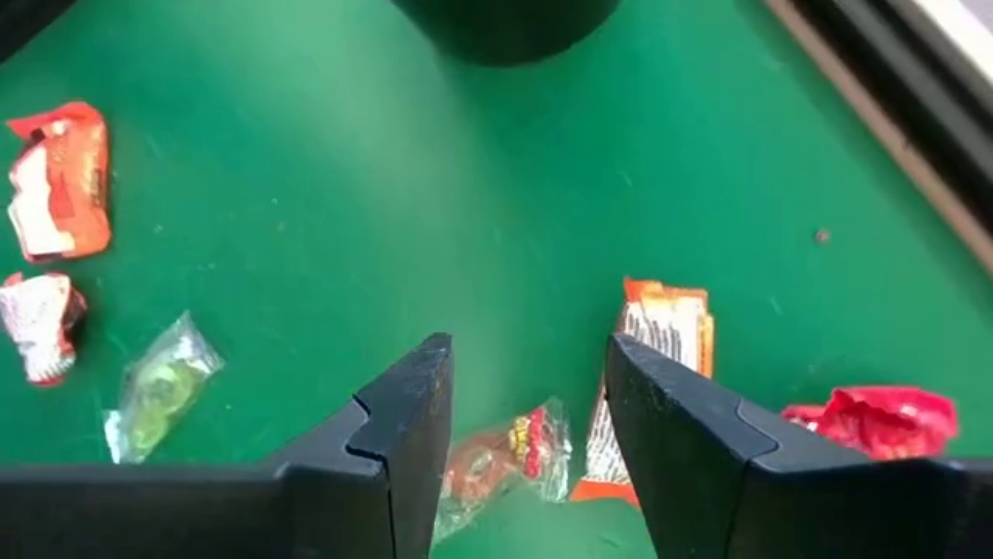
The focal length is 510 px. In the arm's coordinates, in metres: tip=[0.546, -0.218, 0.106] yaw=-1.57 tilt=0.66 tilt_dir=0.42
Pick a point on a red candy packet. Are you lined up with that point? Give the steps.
Red candy packet: at (894, 421)
Where the gripper would land if lowered straight down: (595, 378)
Gap right in the image ~ 0.095 m
Gap up in the image ~ -0.015 m
Image right, in the arm's axes = (cos(yaw), sin(yaw)) = (cos(-1.57), sin(-1.57)) = (0.001, -1.000)
Image up, in the arm's axes = (-sin(yaw), cos(yaw)) = (1.000, 0.001)
Move = gap right * image right + gap up * image up = 0.095 * (0.001, -1.000) + (-0.015) * (1.000, 0.001) = (-0.015, -0.095) m
Goal = tip + move = (0.546, -0.218) + (-0.015, -0.095) = (0.531, -0.313) m
Length of the move = sqrt((-0.015)**2 + (-0.095)**2) = 0.096 m
Lined up (within 0.02 m)? 0.096 >= 0.02, so no
